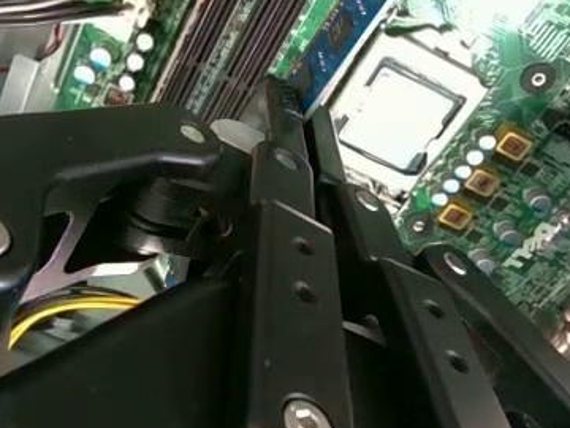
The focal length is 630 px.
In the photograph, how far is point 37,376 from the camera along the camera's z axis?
0.212ft

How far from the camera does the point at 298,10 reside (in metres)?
0.21

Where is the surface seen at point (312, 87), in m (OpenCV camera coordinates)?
(0.007, -0.033, 0.165)

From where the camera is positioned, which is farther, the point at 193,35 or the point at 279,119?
the point at 193,35

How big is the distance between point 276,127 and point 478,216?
0.15 m

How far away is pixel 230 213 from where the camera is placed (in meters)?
0.12

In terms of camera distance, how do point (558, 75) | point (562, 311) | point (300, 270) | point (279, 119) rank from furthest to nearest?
point (562, 311) → point (558, 75) → point (279, 119) → point (300, 270)

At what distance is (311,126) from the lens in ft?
0.51

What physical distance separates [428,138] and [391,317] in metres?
0.15

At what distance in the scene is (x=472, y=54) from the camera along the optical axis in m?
0.23

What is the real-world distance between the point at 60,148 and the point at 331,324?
0.05 meters

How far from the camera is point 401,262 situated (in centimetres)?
11.8

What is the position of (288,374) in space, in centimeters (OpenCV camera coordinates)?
(0.0, 1.8, 7.2)

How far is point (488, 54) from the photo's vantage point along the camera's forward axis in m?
0.23

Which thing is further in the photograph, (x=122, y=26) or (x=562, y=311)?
(x=562, y=311)

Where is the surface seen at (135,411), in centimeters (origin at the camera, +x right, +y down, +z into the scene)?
(-1.6, 2.1, 6.7)

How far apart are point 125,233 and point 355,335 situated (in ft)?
0.15

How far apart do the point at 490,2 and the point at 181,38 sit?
10.7 cm

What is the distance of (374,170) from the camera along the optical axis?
0.25 meters

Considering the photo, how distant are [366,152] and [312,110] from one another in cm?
8.7

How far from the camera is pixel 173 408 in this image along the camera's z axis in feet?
0.23

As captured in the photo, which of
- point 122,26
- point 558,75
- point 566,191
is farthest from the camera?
point 566,191
